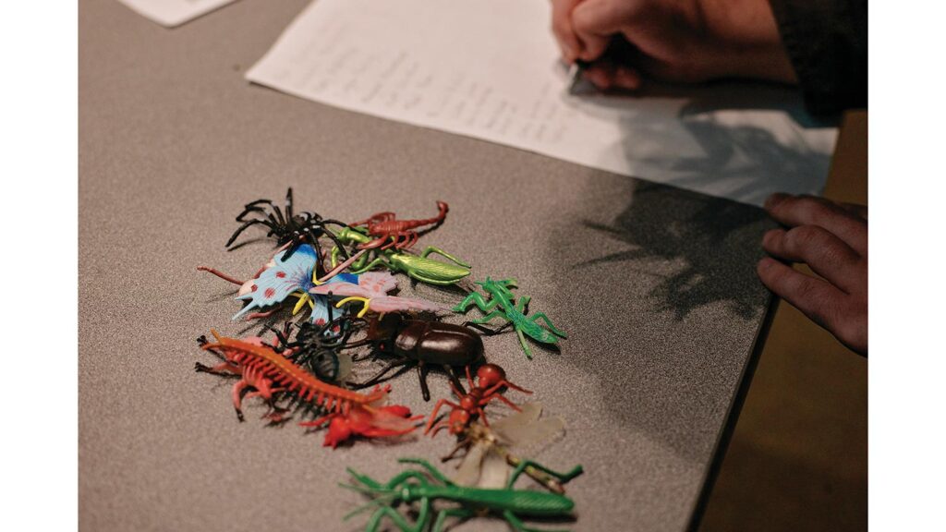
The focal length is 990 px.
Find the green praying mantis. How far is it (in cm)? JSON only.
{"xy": [404, 260], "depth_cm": 42.3}
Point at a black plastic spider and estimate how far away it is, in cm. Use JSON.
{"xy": [287, 225], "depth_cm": 43.6}
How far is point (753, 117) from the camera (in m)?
0.548
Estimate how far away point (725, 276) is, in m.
0.442
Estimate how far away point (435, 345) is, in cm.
37.7
